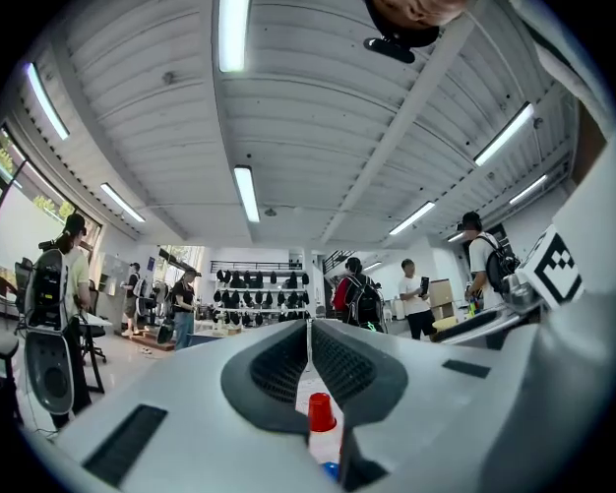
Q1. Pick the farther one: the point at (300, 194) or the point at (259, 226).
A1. My answer is the point at (259, 226).

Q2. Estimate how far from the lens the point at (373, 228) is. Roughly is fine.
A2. I'd say 3.8 m.

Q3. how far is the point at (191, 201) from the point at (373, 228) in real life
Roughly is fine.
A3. roughly 4.2 m

